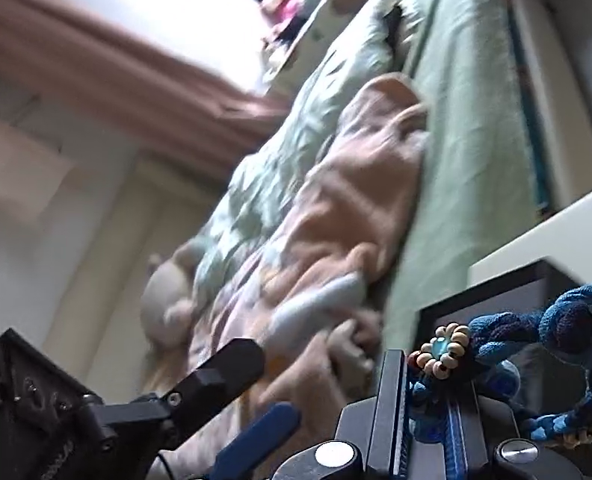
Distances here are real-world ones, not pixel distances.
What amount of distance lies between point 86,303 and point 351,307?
210.2 cm

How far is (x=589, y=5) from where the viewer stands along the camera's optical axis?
1079 millimetres

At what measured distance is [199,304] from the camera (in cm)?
148.4

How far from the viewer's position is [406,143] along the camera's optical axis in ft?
1.79

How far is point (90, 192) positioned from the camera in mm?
2422

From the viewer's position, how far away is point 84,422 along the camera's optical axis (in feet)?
0.43

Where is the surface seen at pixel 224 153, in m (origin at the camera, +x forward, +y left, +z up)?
(2.315, 0.375, 0.434)

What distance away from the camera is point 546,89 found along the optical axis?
70.4cm

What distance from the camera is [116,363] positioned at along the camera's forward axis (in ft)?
6.89

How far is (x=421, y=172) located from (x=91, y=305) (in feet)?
6.92

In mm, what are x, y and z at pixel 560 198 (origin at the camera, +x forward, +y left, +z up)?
(527, -340, 57)

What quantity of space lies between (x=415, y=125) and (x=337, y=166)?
0.402 feet

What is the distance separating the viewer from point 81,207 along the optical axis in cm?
236.7

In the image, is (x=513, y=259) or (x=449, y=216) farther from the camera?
(x=449, y=216)

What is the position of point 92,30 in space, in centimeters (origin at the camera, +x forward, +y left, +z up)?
(192.7, 105.0, 97.9)

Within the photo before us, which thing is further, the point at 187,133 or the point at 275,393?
the point at 187,133

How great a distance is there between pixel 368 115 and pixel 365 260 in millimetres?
265

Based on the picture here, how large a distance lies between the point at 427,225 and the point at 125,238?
7.306ft

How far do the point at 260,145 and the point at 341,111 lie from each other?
1413 mm

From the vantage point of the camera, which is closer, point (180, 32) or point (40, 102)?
point (180, 32)

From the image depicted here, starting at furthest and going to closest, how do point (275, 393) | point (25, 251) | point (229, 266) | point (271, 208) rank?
1. point (25, 251)
2. point (229, 266)
3. point (271, 208)
4. point (275, 393)

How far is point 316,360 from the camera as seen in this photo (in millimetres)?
397

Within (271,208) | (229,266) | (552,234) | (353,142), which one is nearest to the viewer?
(552,234)
